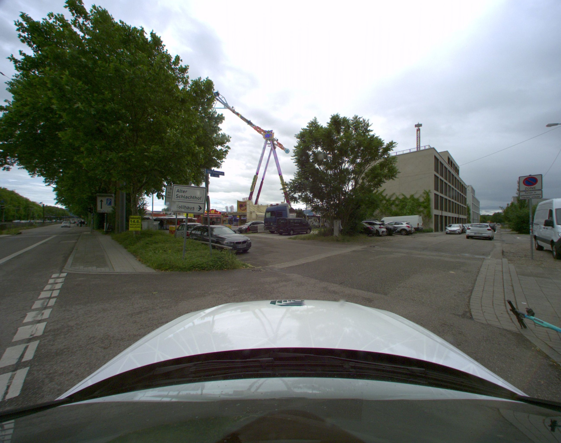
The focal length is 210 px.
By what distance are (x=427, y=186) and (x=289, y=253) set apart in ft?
120

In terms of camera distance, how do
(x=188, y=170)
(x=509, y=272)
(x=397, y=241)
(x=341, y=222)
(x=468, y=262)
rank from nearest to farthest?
1. (x=509, y=272)
2. (x=468, y=262)
3. (x=188, y=170)
4. (x=397, y=241)
5. (x=341, y=222)

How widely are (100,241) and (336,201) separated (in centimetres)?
1760

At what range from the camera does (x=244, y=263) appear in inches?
317

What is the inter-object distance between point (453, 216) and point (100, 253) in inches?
2442

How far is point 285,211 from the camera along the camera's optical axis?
26.5 metres

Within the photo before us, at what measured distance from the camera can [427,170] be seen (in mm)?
36410

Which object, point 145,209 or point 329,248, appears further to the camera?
point 145,209

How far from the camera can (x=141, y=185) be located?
537 inches

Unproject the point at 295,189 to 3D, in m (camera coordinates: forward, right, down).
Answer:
(15.98, 0.81, -2.33)

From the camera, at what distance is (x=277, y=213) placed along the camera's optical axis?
83.9 ft

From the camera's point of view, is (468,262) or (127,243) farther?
(127,243)

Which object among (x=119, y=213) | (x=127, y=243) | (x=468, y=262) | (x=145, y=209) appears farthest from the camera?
(x=145, y=209)

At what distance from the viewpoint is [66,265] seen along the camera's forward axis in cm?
704

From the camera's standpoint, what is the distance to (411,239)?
59.7 feet

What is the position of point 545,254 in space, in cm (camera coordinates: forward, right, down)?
(946, 1176, 151)

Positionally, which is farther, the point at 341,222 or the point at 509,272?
the point at 341,222

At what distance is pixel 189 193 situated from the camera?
7732 millimetres

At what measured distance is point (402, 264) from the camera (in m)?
7.56

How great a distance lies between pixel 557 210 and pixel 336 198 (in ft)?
35.5

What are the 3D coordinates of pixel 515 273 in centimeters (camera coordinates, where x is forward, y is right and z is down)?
(607, 667, 152)

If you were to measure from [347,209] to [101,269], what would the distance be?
16.0 metres

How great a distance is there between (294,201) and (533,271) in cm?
1302
